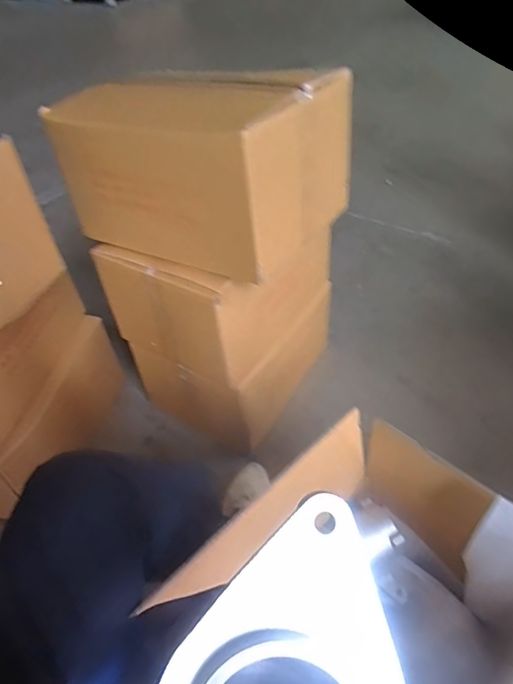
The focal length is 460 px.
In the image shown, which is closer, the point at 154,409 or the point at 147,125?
the point at 147,125

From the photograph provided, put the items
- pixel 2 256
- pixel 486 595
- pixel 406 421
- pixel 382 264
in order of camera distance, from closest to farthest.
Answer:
pixel 486 595 → pixel 2 256 → pixel 406 421 → pixel 382 264

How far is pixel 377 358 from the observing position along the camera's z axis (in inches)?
43.34

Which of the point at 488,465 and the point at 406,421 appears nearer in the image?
the point at 488,465

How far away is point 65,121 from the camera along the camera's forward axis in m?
0.656

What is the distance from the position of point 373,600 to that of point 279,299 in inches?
25.74

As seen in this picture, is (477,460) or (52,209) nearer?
(477,460)

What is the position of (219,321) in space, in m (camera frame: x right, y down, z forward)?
(-0.057, -0.031, 0.704)

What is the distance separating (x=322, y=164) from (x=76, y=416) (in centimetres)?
62.9

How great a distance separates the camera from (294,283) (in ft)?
2.768

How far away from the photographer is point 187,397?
92.2 centimetres

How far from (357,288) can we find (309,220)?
61.0 centimetres

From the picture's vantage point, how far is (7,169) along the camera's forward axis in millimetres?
581

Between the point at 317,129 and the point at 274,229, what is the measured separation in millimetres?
143

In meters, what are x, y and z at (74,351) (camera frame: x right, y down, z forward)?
(-0.361, 0.018, 0.920)

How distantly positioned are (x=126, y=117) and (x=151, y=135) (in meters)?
0.039

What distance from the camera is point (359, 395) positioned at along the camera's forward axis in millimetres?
1007

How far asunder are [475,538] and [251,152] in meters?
0.501

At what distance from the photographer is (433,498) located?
1.938ft

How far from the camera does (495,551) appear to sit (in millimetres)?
516

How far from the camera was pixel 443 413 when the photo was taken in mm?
975

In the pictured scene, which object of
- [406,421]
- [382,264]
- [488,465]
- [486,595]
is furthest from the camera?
[382,264]

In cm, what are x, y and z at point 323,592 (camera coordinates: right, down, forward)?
(2.8, 10.4, 19.3)
